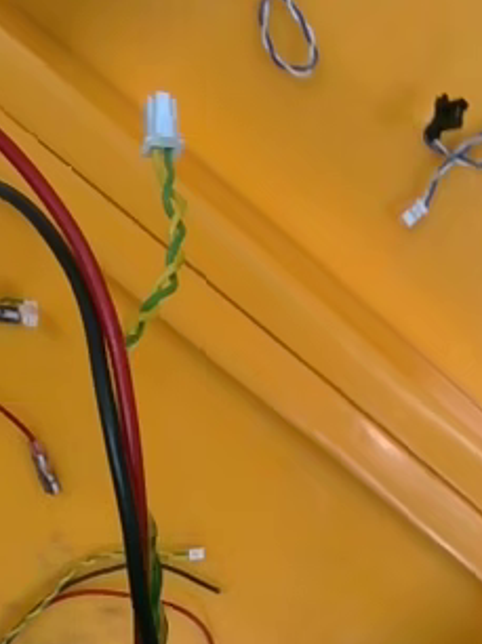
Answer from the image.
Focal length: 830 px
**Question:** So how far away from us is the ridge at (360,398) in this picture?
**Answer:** 22.9 cm

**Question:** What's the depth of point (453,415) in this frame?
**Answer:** 23.6 cm

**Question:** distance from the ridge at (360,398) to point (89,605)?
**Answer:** 14.9 cm

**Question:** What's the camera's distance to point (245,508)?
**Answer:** 30.2 cm

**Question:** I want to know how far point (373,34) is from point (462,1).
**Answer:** 2.8 cm

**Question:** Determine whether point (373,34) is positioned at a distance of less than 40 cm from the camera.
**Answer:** yes

